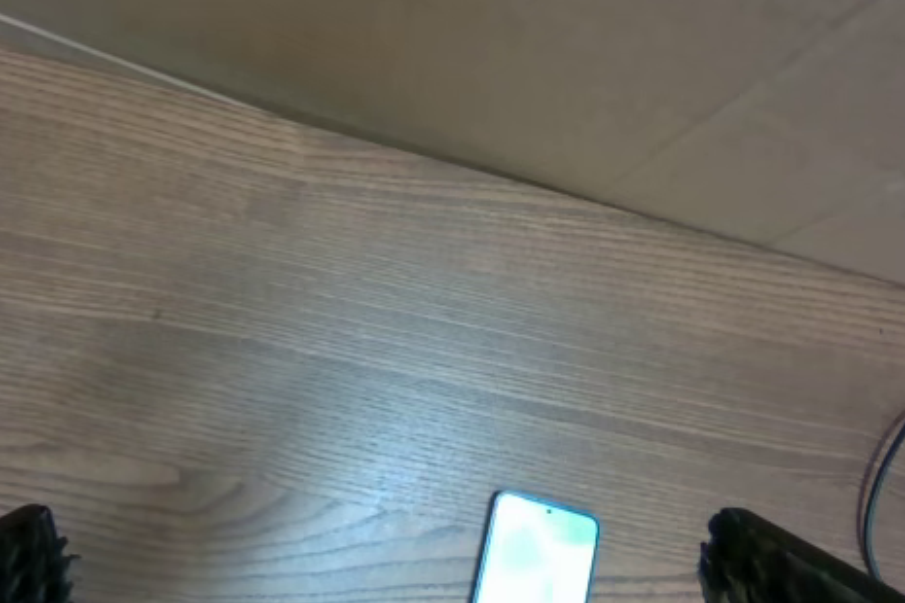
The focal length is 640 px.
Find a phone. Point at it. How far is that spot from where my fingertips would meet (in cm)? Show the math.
Where the fingertips would meet: at (360, 544), depth: about 9.5 cm
Phone: at (536, 563), depth: about 41.1 cm
Forward = object depth - fingertip depth = 41.1 - 9.5 = 31.6 cm
Right of the fingertips: about 11.1 cm
Down from the fingertips: about 12.5 cm
Straight-line distance = sqrt(forward^2 + right^2 + down^2) = sqrt(31.6^2 + 11.1^2 + 12.5^2) = 35.7 cm
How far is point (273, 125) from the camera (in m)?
0.45
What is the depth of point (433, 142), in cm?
45.3
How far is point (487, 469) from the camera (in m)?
0.43
